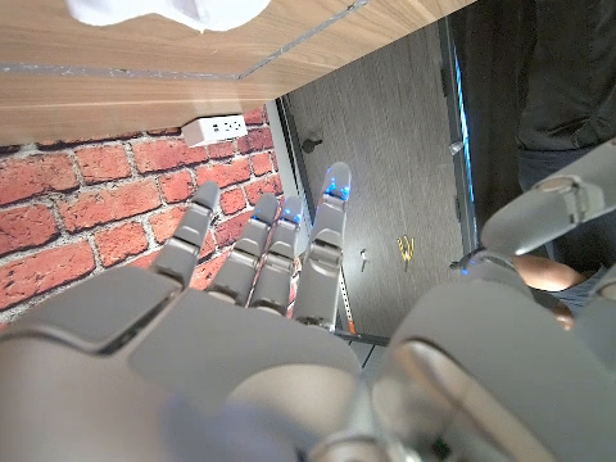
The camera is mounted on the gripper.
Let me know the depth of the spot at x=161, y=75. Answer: Approximately 33.9cm.
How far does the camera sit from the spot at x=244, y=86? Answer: Approximately 49.6cm.
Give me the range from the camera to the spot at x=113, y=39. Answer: Approximately 24.1cm.
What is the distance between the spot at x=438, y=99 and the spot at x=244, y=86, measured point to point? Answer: Approximately 135.3cm.
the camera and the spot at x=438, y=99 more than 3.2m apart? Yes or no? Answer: No.
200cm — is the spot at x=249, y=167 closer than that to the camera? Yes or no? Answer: Yes.
